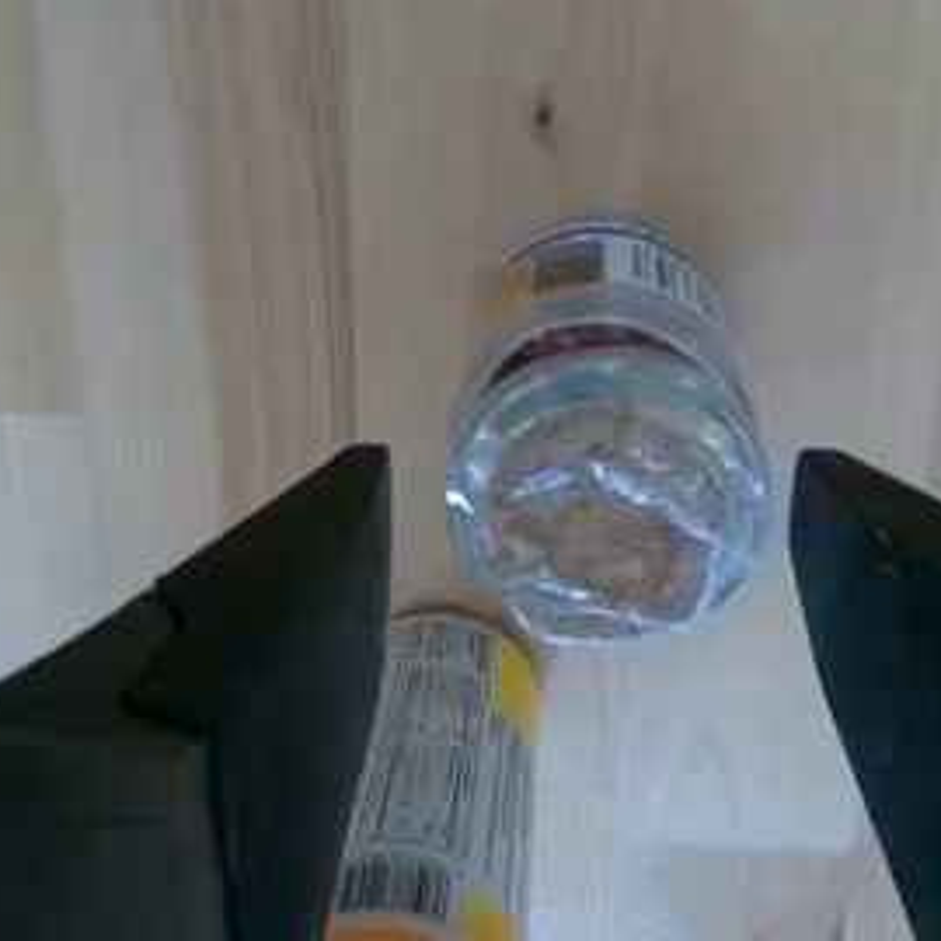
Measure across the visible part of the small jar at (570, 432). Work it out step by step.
Physical span ≈ 3.5 cm
Edge pixels: (454, 432), (754, 432)
Span in pixels = 754 − 454 = 300 px
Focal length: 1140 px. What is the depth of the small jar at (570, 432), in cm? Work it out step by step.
Distance = focal length × physical span ÷ span in pixels = 1140 × 3.5 ÷ 300 = 13.3 cm
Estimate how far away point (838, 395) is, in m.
0.18
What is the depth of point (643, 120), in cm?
16.8
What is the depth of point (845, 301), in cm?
17.6
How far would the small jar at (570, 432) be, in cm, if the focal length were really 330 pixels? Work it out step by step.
Distance = focal length × physical span ÷ span in pixels = 330 × 3.5 ÷ 300 = 3.9 cm
